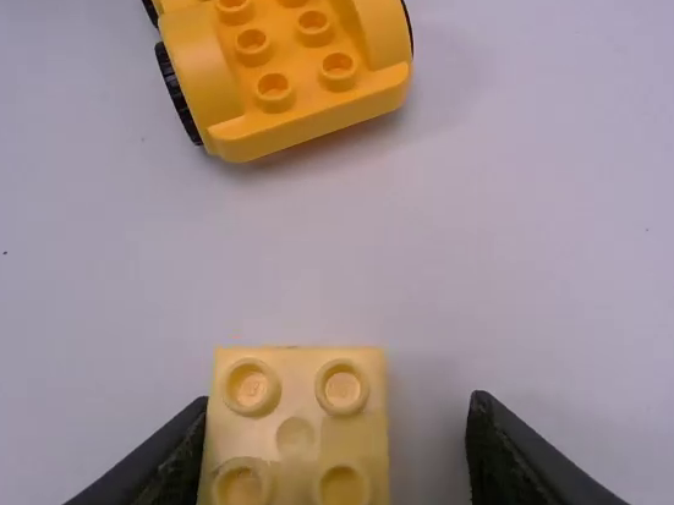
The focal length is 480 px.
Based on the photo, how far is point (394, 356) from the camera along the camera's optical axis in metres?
0.107

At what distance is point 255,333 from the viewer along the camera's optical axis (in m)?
0.111

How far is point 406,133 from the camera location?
132 millimetres

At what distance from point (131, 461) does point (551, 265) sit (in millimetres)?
97

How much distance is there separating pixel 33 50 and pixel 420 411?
0.158 meters

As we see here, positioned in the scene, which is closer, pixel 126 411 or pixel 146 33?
pixel 126 411

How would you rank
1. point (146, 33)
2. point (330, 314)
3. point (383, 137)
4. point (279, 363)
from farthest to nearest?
point (146, 33), point (383, 137), point (330, 314), point (279, 363)

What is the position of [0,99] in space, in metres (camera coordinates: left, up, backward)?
(0.101, 0.046, -0.143)

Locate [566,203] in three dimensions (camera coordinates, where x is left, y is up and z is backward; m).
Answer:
(-0.059, 0.013, -0.122)

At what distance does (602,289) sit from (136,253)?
113mm

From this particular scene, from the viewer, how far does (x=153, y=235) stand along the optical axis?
12.2 centimetres

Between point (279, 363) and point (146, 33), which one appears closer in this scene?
point (279, 363)

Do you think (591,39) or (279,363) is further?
(591,39)

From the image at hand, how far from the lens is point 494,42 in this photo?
146 mm

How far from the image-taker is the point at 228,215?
12.4 centimetres

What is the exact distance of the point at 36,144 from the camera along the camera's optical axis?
0.444 ft

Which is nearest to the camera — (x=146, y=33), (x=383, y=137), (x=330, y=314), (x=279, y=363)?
(x=279, y=363)

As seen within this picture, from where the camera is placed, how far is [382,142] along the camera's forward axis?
0.131 m

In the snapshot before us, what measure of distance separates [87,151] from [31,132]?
1.9 centimetres

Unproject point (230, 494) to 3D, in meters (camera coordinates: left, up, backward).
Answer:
(0.017, -0.039, -0.078)

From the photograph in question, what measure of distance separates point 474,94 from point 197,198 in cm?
8.3

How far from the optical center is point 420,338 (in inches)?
4.29
